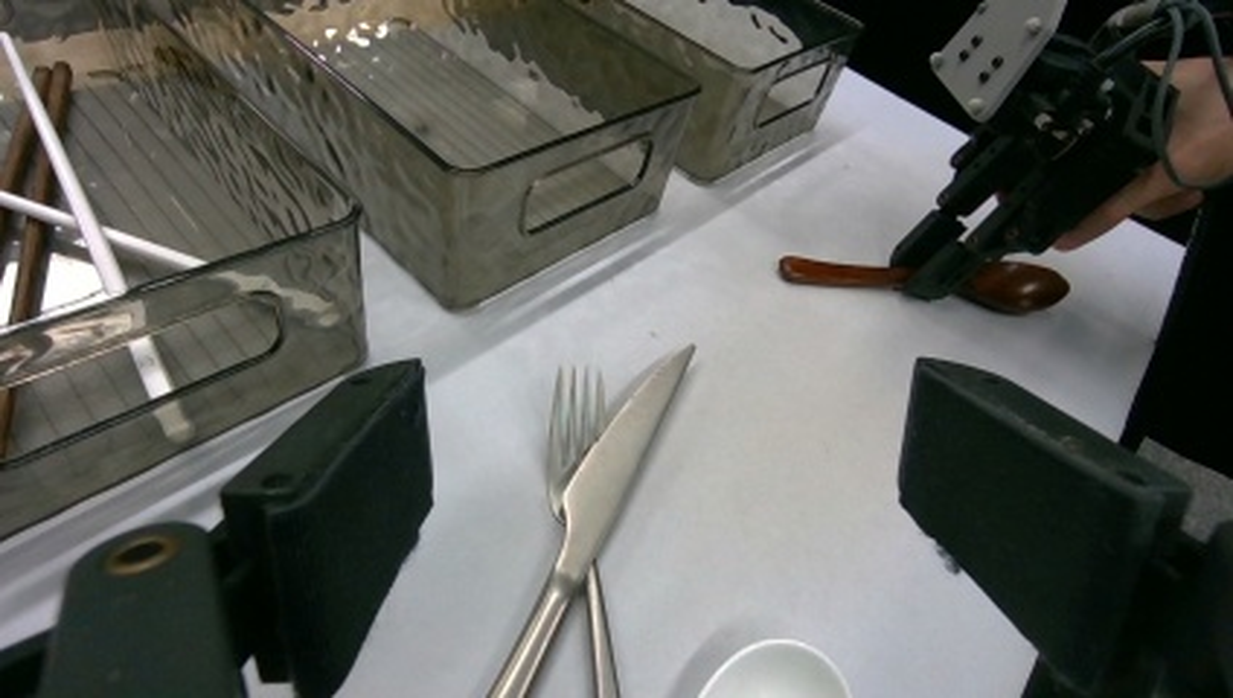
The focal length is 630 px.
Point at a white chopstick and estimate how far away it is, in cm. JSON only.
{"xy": [178, 428], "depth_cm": 20.6}
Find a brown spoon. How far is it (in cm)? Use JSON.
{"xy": [1013, 286], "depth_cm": 36.5}
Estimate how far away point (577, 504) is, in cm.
23.0
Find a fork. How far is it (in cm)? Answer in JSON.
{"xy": [580, 414], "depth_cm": 26.2}
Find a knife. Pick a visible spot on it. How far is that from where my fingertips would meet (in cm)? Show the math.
Where the fingertips would meet: pixel (669, 391), depth ≈ 11.4 cm
Knife: pixel (597, 490), depth ≈ 23.6 cm
Forward = object depth − fingertip depth = 23.6 − 11.4 = 12.2 cm
Right of the fingertips ≈ -1.6 cm
Down from the fingertips ≈ 4.5 cm
Total distance = √(forward² + right² + down²) = √(12.2² + (-1.6)² + 4.5²) = 13.1 cm
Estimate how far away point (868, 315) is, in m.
0.350
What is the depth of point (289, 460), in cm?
6.9
